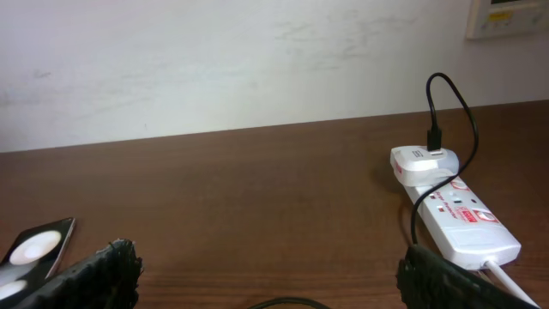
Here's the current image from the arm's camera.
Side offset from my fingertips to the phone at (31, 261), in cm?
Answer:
Approximately 29.7 cm left.
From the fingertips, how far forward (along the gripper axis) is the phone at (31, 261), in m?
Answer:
About 0.179 m along the axis.
